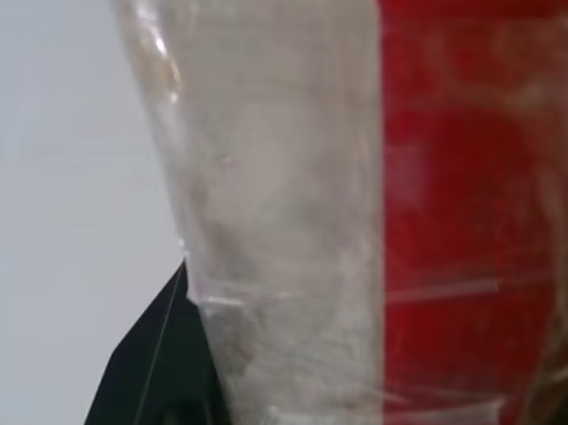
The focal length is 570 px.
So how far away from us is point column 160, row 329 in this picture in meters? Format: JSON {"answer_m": 0.074}
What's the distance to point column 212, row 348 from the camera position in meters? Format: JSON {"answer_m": 0.078}
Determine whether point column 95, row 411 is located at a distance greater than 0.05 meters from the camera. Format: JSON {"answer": true}
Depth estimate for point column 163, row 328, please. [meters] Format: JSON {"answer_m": 0.074}
